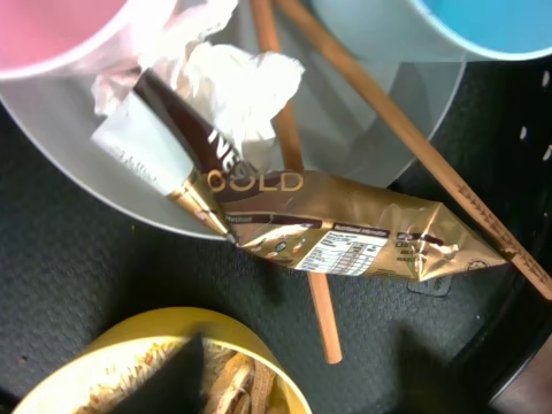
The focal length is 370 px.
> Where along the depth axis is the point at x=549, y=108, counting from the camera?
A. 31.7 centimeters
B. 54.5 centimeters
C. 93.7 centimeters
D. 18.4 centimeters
D
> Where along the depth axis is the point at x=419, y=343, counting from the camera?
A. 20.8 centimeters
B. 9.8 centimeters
A
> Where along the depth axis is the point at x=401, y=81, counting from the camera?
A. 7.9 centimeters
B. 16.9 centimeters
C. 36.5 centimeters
B
